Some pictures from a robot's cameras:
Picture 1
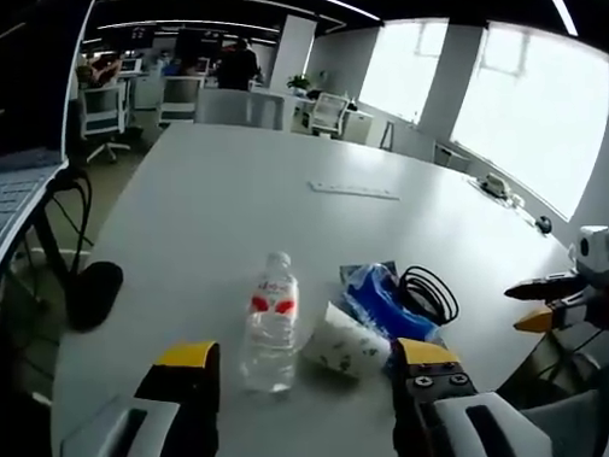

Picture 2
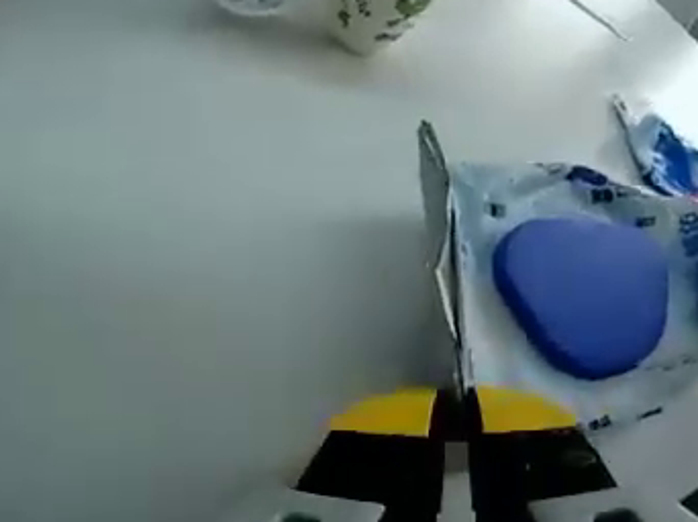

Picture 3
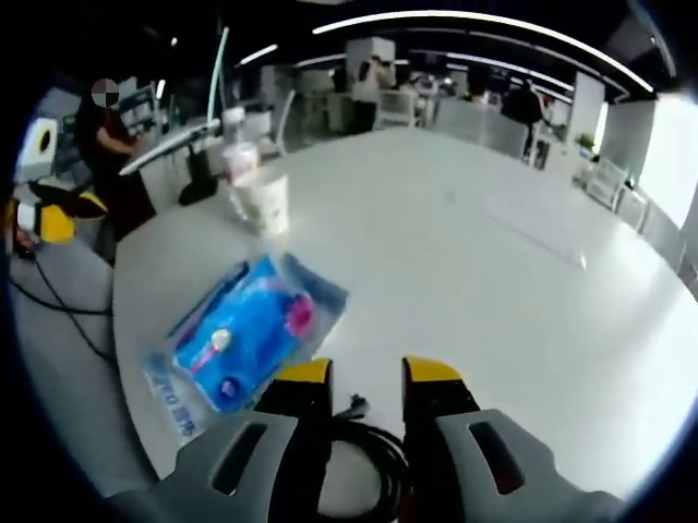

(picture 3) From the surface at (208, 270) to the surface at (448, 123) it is 1.08 m.
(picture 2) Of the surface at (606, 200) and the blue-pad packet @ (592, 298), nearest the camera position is the blue-pad packet @ (592, 298).
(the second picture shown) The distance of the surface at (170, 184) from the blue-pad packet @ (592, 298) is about 0.18 m.
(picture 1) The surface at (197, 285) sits 0.30 m from the camera.
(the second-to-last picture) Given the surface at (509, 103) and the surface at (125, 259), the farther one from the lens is the surface at (509, 103).
